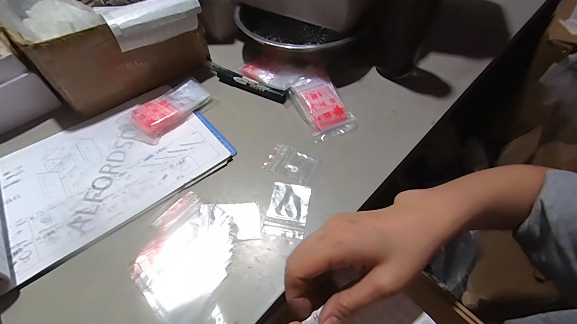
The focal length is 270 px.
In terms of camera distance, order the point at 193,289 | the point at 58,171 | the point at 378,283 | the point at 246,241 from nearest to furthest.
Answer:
the point at 378,283 → the point at 193,289 → the point at 246,241 → the point at 58,171

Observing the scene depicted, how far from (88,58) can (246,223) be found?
0.332m

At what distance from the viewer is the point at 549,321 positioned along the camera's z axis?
0.253 m

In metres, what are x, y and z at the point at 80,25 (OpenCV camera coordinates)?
(-0.308, -0.202, 0.403)

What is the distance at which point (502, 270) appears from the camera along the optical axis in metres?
0.539

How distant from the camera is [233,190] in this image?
355 millimetres

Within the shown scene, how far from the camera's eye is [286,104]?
1.502 feet

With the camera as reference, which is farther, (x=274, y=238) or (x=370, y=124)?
(x=370, y=124)

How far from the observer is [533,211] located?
30.0cm

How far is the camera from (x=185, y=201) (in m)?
0.342

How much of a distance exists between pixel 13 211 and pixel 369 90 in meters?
0.533

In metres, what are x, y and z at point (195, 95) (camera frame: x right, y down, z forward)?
(-0.152, -0.109, 0.445)

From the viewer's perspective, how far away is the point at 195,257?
29.5 cm

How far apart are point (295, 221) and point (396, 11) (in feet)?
1.227

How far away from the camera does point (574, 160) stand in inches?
18.05

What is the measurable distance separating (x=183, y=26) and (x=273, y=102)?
0.610 ft

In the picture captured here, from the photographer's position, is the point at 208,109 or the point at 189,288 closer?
the point at 189,288

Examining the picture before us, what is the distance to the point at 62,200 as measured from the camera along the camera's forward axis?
1.124ft

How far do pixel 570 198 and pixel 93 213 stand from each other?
52.6 centimetres

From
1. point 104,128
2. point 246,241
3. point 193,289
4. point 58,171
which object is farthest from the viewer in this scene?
point 104,128

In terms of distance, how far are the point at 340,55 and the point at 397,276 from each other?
454 mm

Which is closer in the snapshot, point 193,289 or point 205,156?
point 193,289

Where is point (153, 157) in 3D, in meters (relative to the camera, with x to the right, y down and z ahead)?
(-0.190, -0.007, 0.385)
